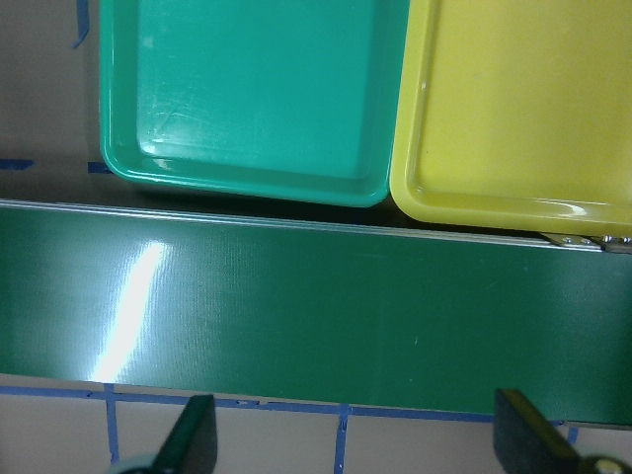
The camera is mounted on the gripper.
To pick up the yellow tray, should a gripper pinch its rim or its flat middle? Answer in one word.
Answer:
Rim
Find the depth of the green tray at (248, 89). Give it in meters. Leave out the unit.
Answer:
0.395
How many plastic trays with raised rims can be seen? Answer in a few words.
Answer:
Two trays
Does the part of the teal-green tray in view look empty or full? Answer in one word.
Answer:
Empty
